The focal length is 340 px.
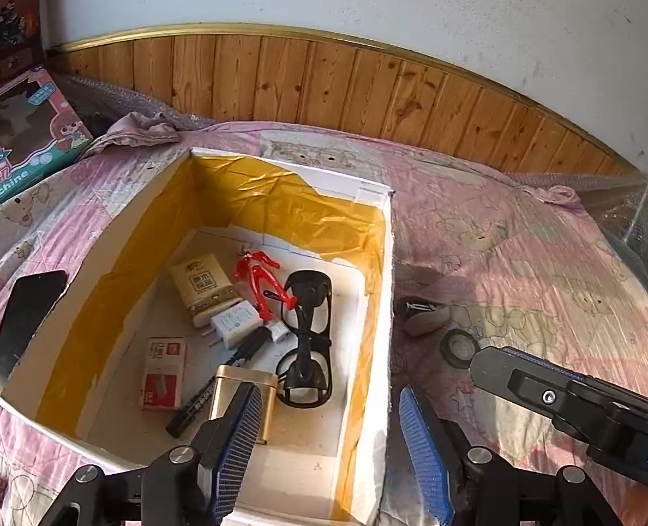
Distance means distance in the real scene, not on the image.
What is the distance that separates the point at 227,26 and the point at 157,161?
301 millimetres

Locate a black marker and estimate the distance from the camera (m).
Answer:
(189, 416), 0.240 m

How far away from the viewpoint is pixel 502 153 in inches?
28.03

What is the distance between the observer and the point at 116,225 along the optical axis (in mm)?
238

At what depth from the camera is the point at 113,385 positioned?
0.25m

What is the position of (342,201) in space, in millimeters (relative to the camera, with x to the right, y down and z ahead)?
(19, -66, 355)

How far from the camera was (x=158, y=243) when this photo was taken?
321 mm

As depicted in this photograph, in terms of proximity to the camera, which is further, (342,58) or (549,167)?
(549,167)

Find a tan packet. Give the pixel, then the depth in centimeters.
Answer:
(202, 283), 32.3 centimeters

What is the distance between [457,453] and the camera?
74mm

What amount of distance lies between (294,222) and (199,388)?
21.0cm

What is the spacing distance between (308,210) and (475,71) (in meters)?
0.54

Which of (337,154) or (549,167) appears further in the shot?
(549,167)

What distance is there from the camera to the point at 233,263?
0.38m

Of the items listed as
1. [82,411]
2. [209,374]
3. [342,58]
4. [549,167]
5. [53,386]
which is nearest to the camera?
[53,386]

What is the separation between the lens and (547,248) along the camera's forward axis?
1.862 feet

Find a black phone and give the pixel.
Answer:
(22, 324)

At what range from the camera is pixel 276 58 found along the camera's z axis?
1.882 feet

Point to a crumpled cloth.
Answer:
(139, 128)

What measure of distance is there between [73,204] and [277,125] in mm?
427

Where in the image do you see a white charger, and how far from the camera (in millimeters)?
[235,321], 303 millimeters

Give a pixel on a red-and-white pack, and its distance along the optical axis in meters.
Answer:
(164,373), 0.257 meters

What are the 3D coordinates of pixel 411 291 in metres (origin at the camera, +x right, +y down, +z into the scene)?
(0.108, 0.034, 0.403)
